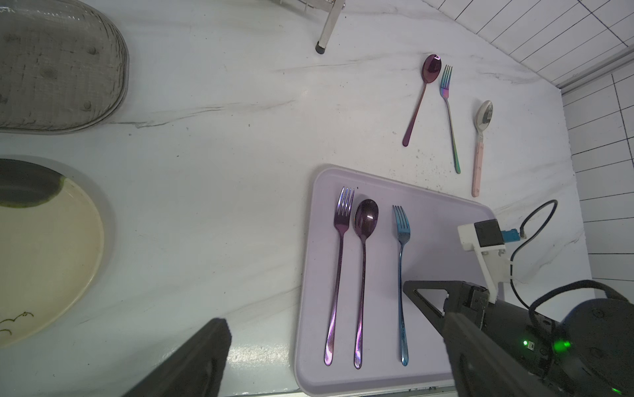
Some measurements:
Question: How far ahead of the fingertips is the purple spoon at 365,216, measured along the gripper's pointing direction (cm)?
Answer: 20.9 centimeters.

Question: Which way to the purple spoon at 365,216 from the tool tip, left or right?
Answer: Right.

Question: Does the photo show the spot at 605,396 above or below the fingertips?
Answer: Below.

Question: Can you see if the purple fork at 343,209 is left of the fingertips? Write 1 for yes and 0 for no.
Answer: 0

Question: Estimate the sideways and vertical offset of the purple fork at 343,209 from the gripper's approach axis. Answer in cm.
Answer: 3.0 centimeters to the right / 7.2 centimeters down.

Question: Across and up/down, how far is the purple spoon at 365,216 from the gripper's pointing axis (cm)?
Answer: 6.1 centimeters to the right / 7.6 centimeters down.

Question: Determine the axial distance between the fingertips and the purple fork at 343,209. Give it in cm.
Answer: 21.9 centimeters.

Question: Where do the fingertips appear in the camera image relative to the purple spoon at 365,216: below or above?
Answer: Below.

